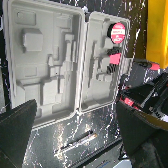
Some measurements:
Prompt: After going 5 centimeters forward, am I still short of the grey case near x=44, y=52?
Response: yes

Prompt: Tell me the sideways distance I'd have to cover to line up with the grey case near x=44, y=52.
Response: Maybe 5.0 centimeters left.

